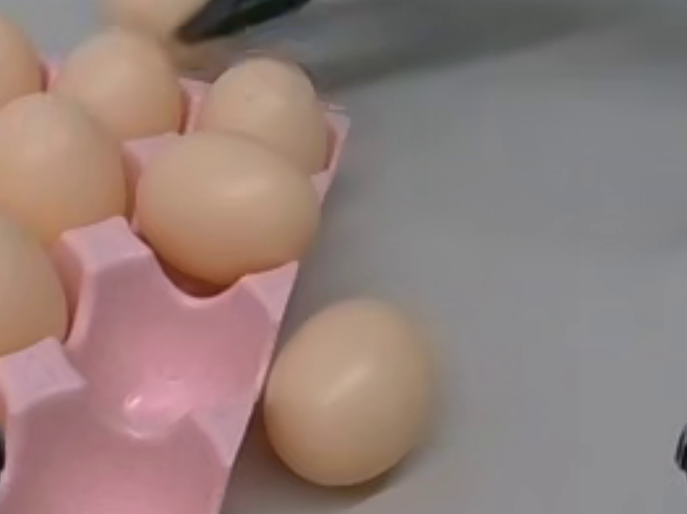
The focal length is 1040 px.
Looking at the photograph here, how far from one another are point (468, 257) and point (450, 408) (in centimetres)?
6.2

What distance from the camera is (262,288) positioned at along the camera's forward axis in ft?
0.798

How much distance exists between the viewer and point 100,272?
239 millimetres

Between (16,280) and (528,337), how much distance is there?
14.1 cm

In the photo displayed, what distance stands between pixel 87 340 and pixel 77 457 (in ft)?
0.104

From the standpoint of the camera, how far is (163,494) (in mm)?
213

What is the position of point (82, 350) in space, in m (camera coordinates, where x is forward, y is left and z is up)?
(0.232, 0.060, -0.022)

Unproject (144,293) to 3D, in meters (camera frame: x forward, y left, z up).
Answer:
(0.246, 0.048, -0.009)

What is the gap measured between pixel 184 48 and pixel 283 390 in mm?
166

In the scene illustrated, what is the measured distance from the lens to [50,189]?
0.825 feet

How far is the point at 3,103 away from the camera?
0.293 m

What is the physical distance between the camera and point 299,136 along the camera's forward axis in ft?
0.953

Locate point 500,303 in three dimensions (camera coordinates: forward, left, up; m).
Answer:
(0.300, -0.044, -0.014)

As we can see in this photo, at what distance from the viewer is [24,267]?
226 mm

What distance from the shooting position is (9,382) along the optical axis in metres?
0.208

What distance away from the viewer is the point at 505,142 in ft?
1.188

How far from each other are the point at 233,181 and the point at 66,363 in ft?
0.210

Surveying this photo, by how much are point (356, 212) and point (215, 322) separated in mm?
89
